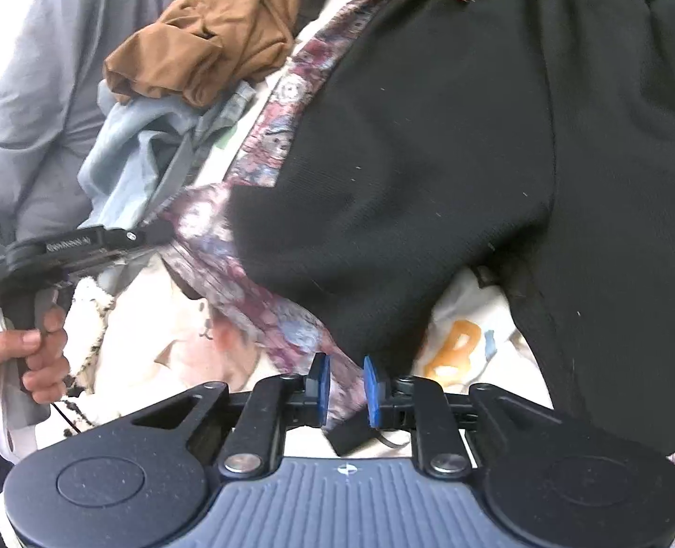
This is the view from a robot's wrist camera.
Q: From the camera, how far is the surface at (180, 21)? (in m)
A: The surface at (180, 21) sits about 0.336 metres away.
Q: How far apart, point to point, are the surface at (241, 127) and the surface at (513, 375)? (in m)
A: Around 0.398 metres.
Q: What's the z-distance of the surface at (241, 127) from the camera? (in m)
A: Its depth is about 0.403 metres.
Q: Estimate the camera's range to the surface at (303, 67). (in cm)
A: I'd estimate 34.2 centimetres.
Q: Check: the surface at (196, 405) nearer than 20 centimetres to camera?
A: yes
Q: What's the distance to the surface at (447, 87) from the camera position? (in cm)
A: Estimated at 25.4 centimetres.
